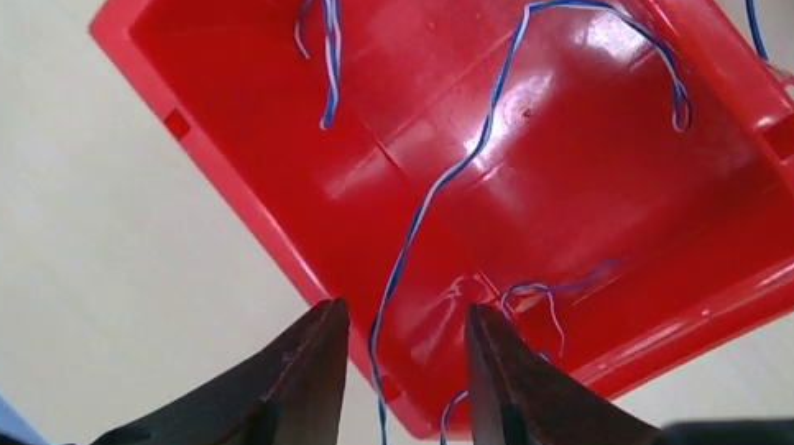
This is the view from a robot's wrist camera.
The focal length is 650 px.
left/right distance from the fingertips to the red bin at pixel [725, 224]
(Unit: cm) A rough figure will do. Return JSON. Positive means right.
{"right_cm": 10}
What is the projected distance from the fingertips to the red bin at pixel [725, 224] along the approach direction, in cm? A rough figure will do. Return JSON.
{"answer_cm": 5}
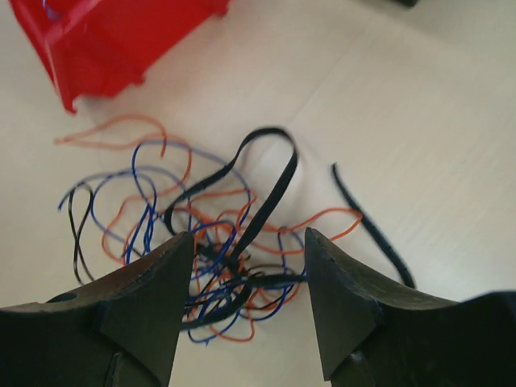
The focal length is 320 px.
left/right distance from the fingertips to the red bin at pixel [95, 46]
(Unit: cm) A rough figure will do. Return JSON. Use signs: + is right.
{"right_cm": -11}
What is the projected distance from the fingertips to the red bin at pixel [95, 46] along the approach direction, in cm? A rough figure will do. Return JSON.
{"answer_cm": 13}
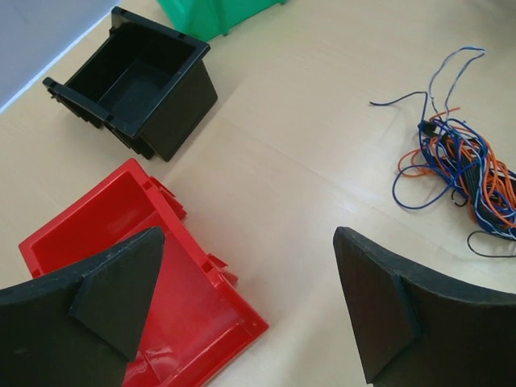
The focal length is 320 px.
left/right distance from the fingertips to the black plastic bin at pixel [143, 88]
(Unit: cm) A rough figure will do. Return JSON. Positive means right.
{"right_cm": -14}
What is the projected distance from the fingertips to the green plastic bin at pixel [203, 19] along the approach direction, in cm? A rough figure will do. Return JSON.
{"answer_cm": 33}
